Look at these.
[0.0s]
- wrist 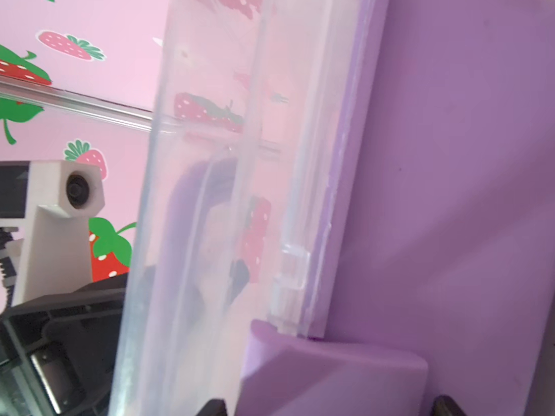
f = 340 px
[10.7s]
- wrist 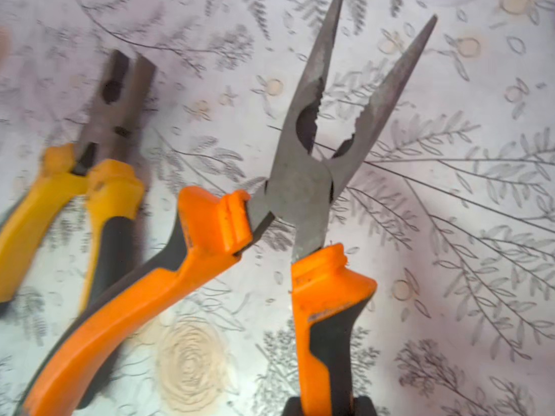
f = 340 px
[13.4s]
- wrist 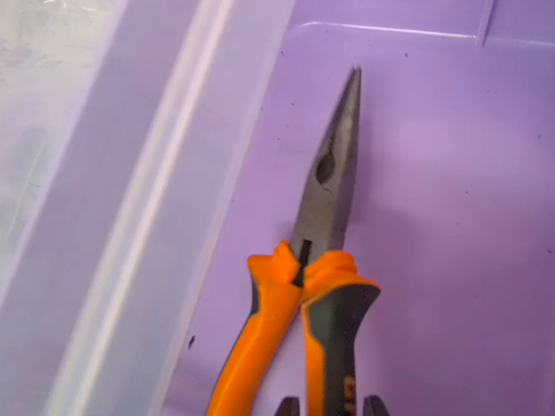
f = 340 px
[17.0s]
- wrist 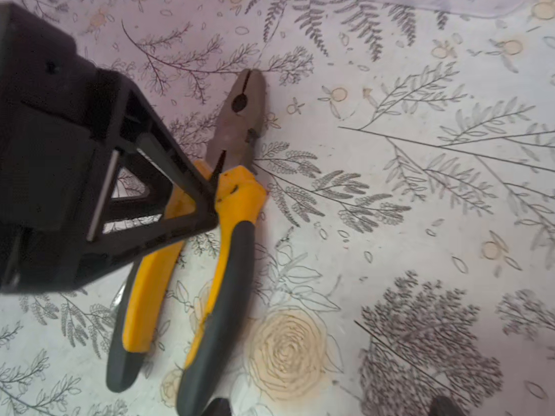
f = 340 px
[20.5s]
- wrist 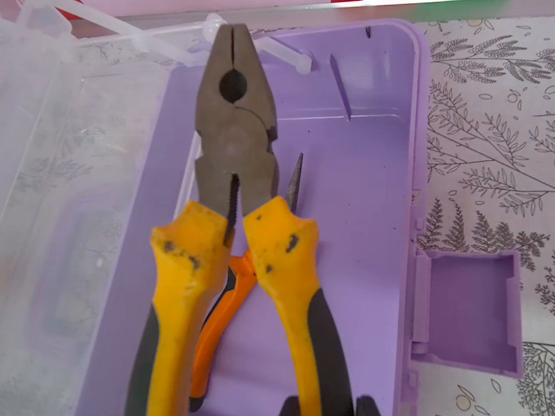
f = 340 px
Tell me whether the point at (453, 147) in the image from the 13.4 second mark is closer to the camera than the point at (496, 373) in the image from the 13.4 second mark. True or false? False.
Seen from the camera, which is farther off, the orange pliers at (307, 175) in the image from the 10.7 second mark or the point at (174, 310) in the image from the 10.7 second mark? The point at (174, 310) in the image from the 10.7 second mark is deeper.
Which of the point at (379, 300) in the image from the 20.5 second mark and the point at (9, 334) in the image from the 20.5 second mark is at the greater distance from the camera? The point at (9, 334) in the image from the 20.5 second mark is the farther one.
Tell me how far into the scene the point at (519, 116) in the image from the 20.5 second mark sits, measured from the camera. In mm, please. I'd say 199 millimetres.
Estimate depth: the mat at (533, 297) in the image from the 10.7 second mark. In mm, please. It's about 104 millimetres away.
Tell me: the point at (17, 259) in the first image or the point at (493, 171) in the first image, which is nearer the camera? Should be the point at (493, 171) in the first image.
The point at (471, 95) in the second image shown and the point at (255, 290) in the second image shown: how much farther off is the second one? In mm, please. Approximately 25 millimetres.
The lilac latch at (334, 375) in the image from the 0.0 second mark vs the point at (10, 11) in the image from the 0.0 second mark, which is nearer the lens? Pretty sure it's the lilac latch at (334, 375) in the image from the 0.0 second mark.
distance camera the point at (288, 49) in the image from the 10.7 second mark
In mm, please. Looks like 171 millimetres.
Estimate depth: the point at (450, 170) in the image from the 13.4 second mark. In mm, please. 128 millimetres.
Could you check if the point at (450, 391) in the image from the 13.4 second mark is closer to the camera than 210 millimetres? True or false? True.
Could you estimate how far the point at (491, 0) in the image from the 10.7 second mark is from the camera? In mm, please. 132 millimetres.
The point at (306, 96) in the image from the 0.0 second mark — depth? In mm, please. Somewhere near 89 millimetres.
